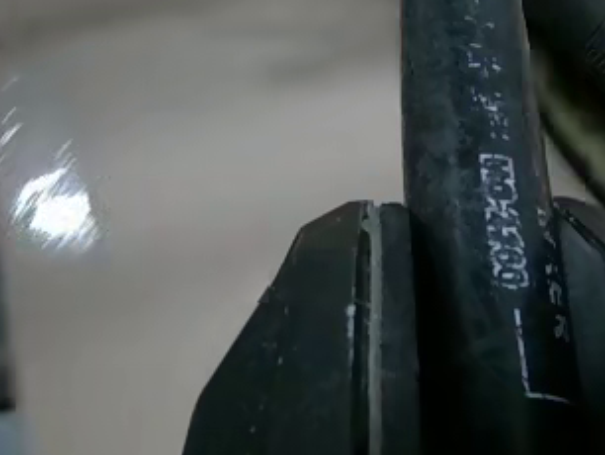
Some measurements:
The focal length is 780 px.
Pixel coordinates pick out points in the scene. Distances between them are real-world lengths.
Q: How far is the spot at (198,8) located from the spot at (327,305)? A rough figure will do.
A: 25 cm
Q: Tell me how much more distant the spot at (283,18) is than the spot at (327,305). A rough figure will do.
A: 21 cm
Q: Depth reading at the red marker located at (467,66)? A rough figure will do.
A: 10 cm
